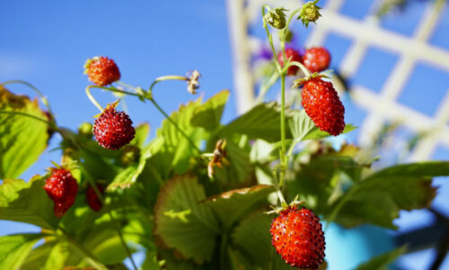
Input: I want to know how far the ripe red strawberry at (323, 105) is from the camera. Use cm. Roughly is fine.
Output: 22 cm, roughly.
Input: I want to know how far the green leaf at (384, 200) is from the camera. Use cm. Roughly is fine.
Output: 31 cm, roughly.
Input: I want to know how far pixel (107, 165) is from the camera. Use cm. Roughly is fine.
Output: 28 cm, roughly.
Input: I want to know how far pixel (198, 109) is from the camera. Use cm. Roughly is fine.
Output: 28 cm, roughly.
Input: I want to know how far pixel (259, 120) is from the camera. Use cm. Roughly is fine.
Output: 27 cm, roughly.
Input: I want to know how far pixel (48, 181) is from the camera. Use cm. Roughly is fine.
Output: 26 cm, roughly.
